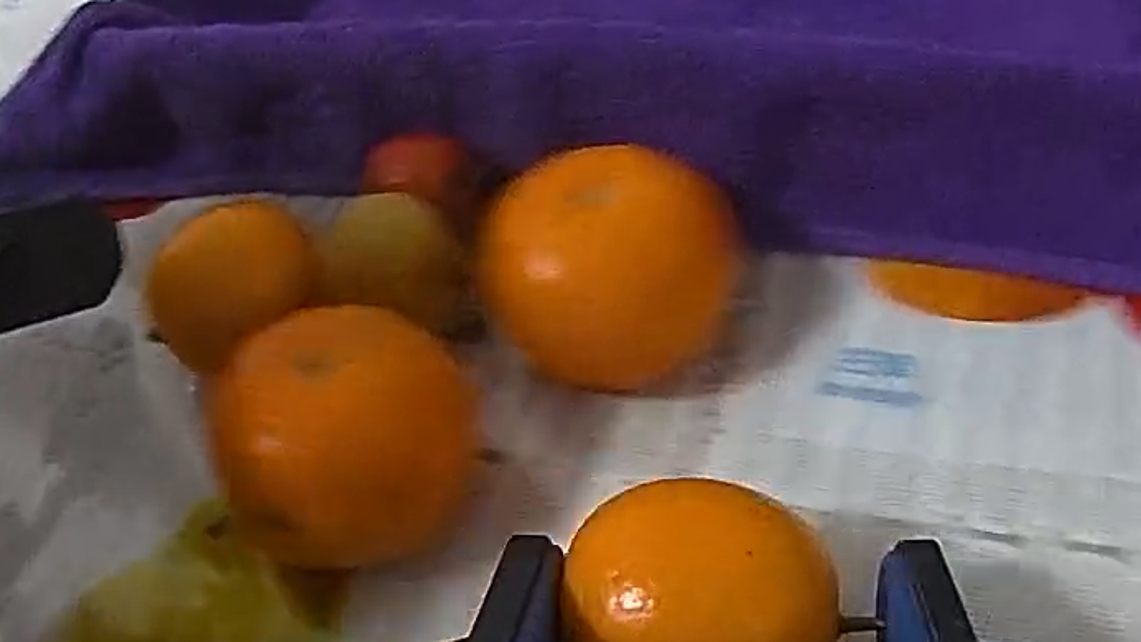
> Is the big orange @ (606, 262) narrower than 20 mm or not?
No
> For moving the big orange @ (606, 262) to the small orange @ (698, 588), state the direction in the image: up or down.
Down
